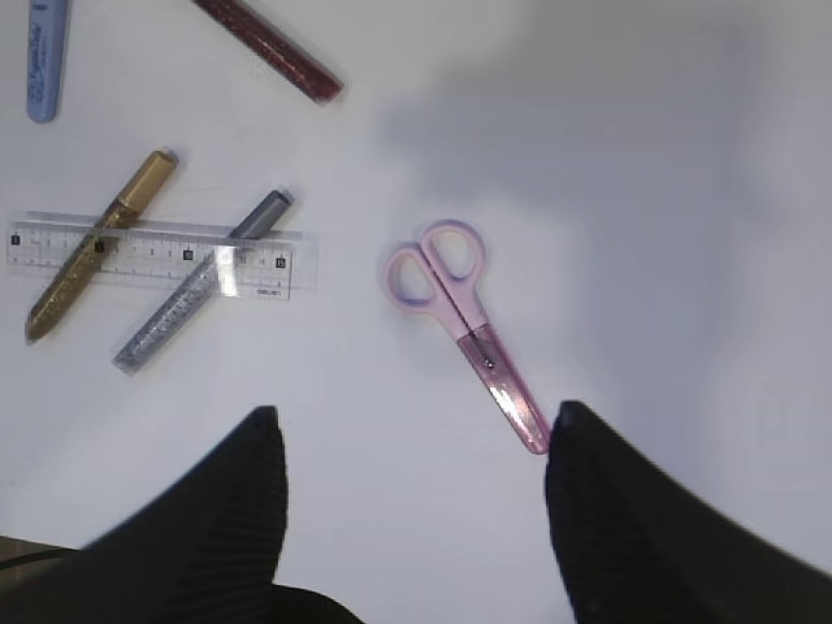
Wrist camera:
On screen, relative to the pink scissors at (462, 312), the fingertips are lower.
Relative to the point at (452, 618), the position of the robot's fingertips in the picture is higher.
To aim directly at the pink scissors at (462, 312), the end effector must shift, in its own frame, down.
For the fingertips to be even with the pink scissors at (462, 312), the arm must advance 181 mm.
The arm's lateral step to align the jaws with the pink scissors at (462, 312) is 28 mm right.
